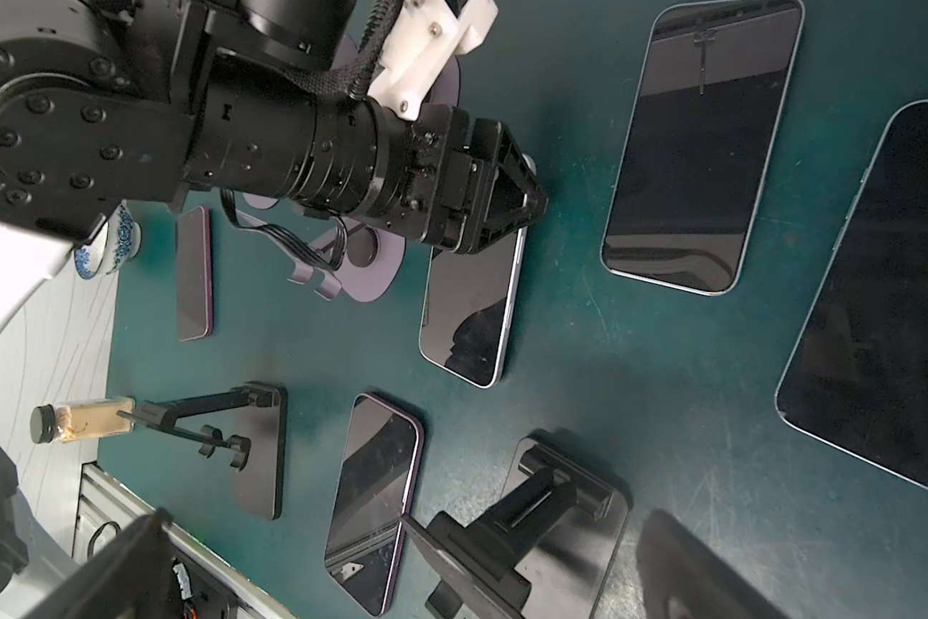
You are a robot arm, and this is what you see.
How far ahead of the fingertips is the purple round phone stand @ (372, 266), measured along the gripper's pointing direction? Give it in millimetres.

311 millimetres

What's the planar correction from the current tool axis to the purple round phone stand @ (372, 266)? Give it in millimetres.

left: 22 millimetres, then down: 97 millimetres

